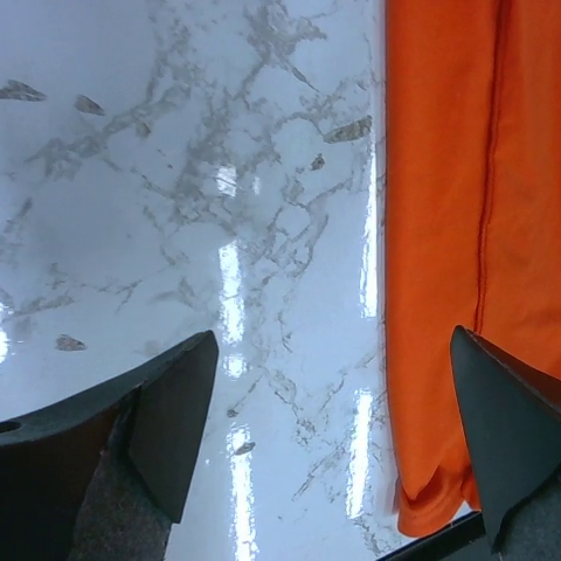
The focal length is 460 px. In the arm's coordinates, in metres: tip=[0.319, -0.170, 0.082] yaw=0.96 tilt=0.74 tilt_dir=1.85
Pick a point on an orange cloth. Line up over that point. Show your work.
Orange cloth: pixel (512, 92)
Where the gripper would land: (252, 278)
Gap right in the picture ≈ 0.138 m
Gap up in the picture ≈ 0.082 m
Picture right, in the arm's axes = (cos(yaw), sin(yaw)) = (cos(0.96), sin(0.96)) = (0.574, 0.819)
Picture up, in the arm's axes = (-sin(yaw), cos(yaw)) = (-0.819, 0.574)
Move = gap right × picture right + gap up × picture up = 0.138 × (0.574, 0.819) + 0.082 × (-0.819, 0.574) = (0.012, 0.160) m
New position = tip + move = (0.319, -0.170) + (0.012, 0.160) = (0.331, -0.010) m
Distance to move = √(0.012² + 0.160²) = 0.160 m
Lined up before the move (within 0.02 m)? 0.160 ≥ 0.02, so no
